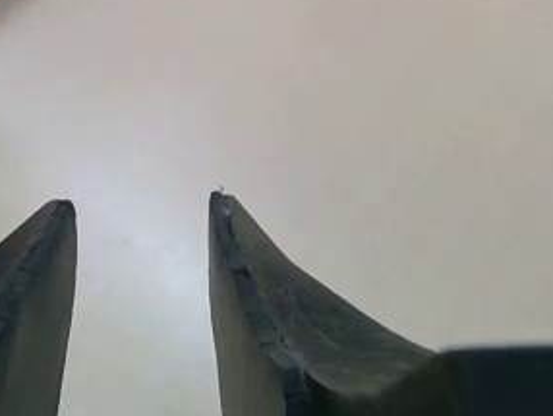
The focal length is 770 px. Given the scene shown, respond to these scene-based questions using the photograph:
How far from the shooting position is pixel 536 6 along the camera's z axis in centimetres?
41.0

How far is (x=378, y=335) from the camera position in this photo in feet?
0.28

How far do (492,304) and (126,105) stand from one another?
211 millimetres

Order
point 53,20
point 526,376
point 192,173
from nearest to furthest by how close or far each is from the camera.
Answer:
1. point 526,376
2. point 53,20
3. point 192,173

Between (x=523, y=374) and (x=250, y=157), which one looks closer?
(x=523, y=374)

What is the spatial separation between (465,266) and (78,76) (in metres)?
0.21

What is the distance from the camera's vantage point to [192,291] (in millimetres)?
345

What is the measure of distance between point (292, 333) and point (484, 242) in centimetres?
33.6

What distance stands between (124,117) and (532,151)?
0.706ft

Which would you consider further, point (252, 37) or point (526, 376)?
point (252, 37)

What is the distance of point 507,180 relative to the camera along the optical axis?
0.41m

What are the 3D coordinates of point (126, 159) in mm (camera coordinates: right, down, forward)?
(-65, -21, 329)

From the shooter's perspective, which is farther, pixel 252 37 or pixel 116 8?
pixel 252 37

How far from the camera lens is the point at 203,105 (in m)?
0.34

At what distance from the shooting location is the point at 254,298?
9.5cm

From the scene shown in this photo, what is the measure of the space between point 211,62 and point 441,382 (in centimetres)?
31.6

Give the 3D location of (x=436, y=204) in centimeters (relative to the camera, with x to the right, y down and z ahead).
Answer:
(7.7, -0.3, 39.3)

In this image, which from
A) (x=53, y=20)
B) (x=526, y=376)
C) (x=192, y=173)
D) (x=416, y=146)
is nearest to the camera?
(x=526, y=376)

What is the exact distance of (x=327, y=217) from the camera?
14.54 inches

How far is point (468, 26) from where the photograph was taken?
39.4 cm

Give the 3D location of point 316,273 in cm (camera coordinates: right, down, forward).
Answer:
(1.7, 3.0, 36.9)

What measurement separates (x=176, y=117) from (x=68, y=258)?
0.680 ft

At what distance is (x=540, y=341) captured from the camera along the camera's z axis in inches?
16.64
